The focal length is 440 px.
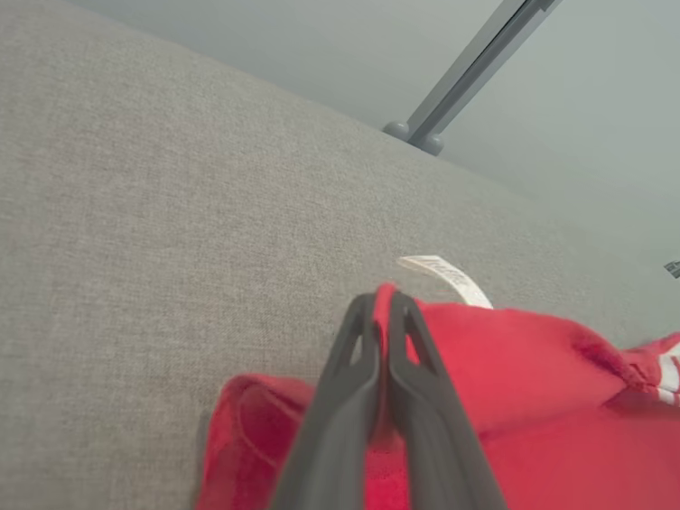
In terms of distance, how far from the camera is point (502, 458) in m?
0.202

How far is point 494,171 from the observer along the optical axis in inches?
31.56

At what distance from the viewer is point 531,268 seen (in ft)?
1.120

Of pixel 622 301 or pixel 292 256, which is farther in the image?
pixel 622 301

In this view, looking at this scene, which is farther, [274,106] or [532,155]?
[532,155]

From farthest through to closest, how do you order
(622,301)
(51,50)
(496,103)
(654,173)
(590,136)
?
(654,173) > (590,136) > (496,103) > (622,301) > (51,50)

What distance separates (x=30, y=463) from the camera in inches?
4.94

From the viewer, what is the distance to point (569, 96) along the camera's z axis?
68.0 centimetres

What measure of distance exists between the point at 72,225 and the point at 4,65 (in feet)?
0.308

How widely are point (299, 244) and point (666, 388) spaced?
0.256m

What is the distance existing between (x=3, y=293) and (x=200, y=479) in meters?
0.086

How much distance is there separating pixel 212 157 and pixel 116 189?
5.4cm

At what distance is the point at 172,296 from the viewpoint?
175 mm

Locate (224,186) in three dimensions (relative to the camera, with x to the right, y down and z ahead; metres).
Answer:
(-0.055, -0.033, 0.224)

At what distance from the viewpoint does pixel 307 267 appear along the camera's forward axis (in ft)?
0.713

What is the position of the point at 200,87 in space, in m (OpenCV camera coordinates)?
(-0.080, -0.098, 0.272)

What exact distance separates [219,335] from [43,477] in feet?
0.223

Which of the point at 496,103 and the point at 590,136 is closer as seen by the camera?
the point at 496,103

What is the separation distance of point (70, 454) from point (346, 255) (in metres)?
0.144

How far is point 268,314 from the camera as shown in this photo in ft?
0.625

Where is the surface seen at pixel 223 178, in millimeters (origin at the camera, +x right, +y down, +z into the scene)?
(-57, -38, 229)

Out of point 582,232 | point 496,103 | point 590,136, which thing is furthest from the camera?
point 590,136

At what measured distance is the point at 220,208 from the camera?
21.4 cm
